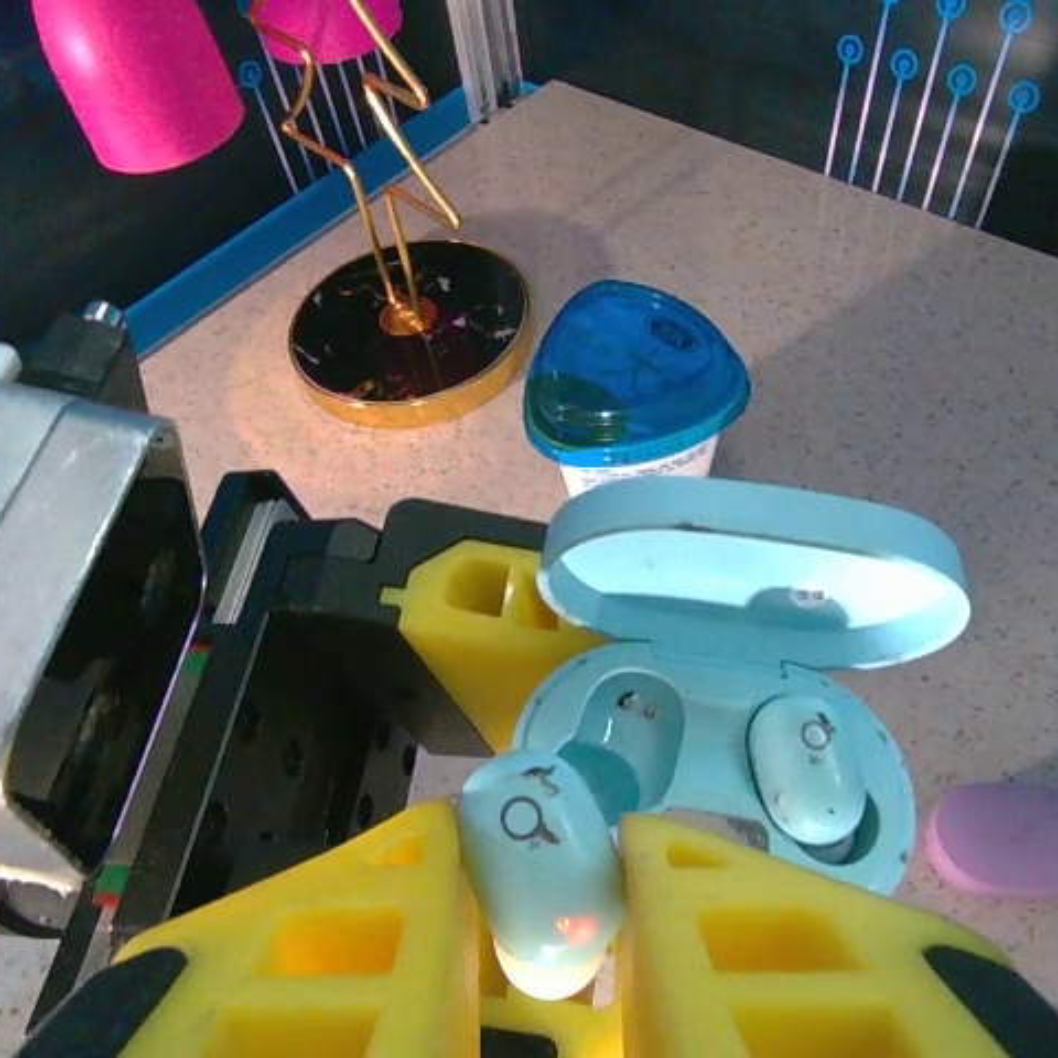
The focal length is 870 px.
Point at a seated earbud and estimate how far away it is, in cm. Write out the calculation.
Position in the image: (799, 761)
Opposite edges: (777, 695), (834, 847)
Size in the image = sqrt((834 - 777)^2 + (847 - 695)^2) = 162 px
Real size: about 2.2 cm
Distance = focal length * real size / size in the image = 870 * 2.2 / 162 = 11.8 cm
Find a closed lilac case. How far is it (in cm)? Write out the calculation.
Position in the image: (1017, 838)
Opposite edges: (1013, 783), (1013, 895)
Size in the image = 895 - 783 = 112 px
Real size: about 4.1 cm
Distance = focal length * real size / size in the image = 870 * 4.1 / 112 = 31.8 cm
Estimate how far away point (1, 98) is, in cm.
51.2
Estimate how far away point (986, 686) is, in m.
0.381
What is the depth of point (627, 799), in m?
0.121
